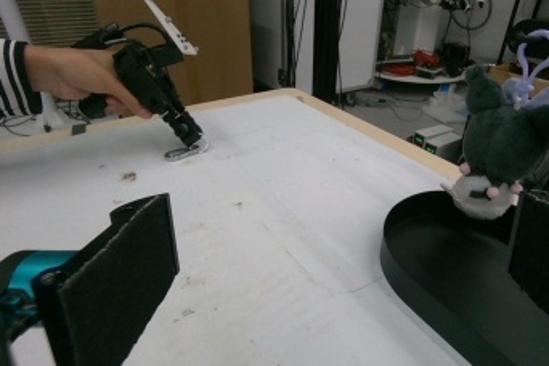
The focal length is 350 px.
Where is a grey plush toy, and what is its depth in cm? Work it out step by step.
Position in the image: (517, 130)
Opposite edges: (496, 216), (526, 101)
Size in pixels = √((526 - 496)² + (216 - 101)²) = 119 px
Real size ≈ 9.7 cm
Depth = focal length · real size / size in pixels = 350 · 9.7 / 119 = 28.5 cm
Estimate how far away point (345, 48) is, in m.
2.443
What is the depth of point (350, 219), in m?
0.367
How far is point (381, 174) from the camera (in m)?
0.446
